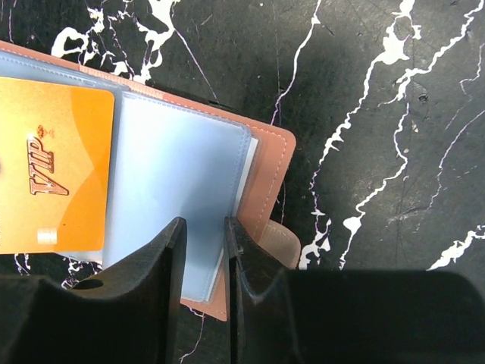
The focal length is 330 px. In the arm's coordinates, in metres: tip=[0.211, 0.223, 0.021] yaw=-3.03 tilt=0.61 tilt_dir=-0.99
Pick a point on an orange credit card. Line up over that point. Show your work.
Orange credit card: pixel (39, 123)
Going straight down, the gripper lands at: (204, 222)
Error right in the picture ≈ -0.060 m
Error up in the picture ≈ 0.047 m
Picture right, in the arm's axes = (cos(yaw), sin(yaw)) = (cos(-3.03), sin(-3.03)) = (-0.994, -0.111)
Picture up, in the arm's axes = (-sin(yaw), cos(yaw)) = (0.111, -0.994)
Move = error right × picture right + error up × picture up = -0.060 × (-0.994, -0.111) + 0.047 × (0.111, -0.994) = (0.065, -0.040) m
Goal = tip + move = (0.211, 0.223) + (0.065, -0.040) = (0.276, 0.183) m
Length of the move = √(0.065² + (-0.040)²) = 0.076 m
Already lined up (within 0.02 m)? 0.076 ≥ 0.02, so no
